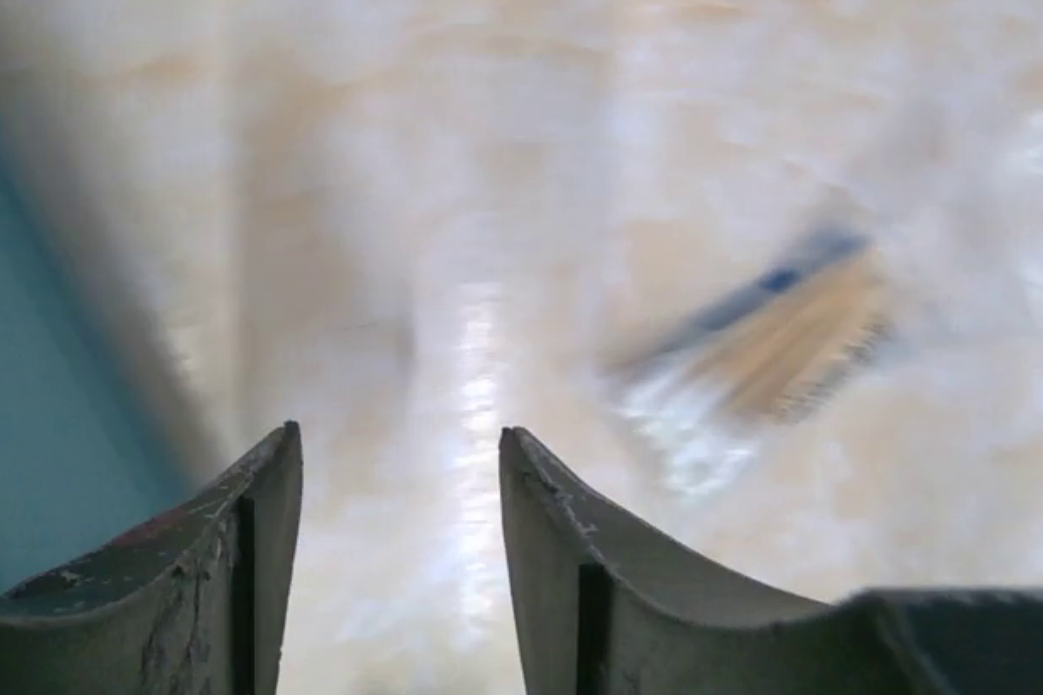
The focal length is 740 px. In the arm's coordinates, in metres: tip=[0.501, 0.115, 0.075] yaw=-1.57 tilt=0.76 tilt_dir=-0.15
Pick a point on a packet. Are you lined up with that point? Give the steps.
Packet: at (935, 260)
Where the gripper would land if lowered vertically: (376, 391)
Gap right in the picture: about 0.169 m
Gap up in the picture: about 0.036 m
Picture right, in the arm's axes = (cos(yaw), sin(yaw)) = (cos(-1.57), sin(-1.57)) = (0.001, -1.000)
Picture up, in the arm's axes = (-sin(yaw), cos(yaw)) = (1.000, 0.001)
Move = gap right * picture right + gap up * picture up = 0.169 * (0.001, -1.000) + 0.036 * (1.000, 0.001) = (0.036, -0.169) m
Goal = tip + move = (0.501, 0.115) + (0.036, -0.169) = (0.537, -0.054) m
Length of the move = sqrt(0.036^2 + (-0.169)^2) = 0.173 m
Lined up (within 0.02 m)? 0.173 >= 0.02, so no
